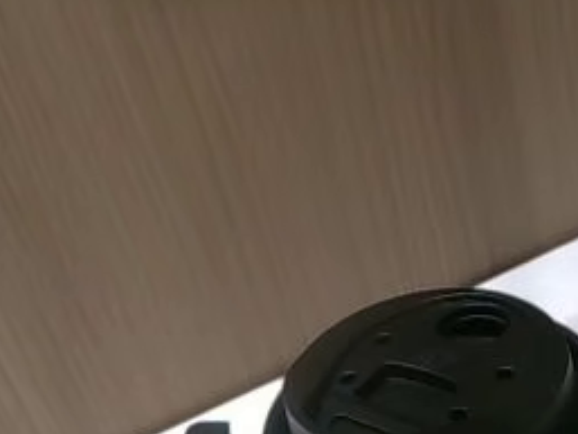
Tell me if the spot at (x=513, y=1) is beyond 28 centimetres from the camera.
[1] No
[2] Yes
2

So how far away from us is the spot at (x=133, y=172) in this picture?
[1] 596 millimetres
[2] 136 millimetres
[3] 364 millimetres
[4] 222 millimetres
3

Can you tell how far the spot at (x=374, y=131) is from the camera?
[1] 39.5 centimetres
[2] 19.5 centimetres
1

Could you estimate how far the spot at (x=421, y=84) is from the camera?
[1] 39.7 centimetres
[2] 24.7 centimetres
1

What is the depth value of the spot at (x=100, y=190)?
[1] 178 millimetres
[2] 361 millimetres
2

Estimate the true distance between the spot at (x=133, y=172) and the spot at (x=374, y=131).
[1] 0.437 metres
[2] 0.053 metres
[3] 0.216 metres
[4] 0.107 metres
4

